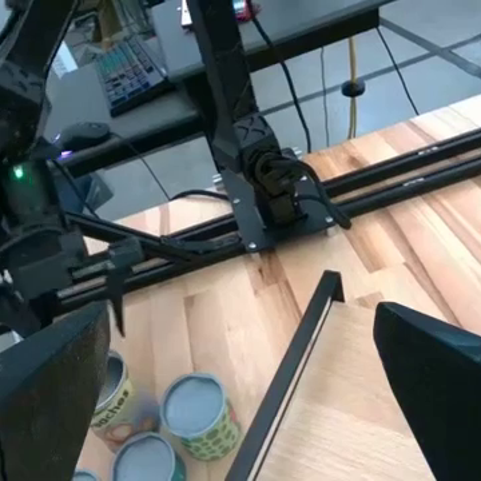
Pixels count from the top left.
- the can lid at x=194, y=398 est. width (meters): 0.063
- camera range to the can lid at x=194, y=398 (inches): 16.3
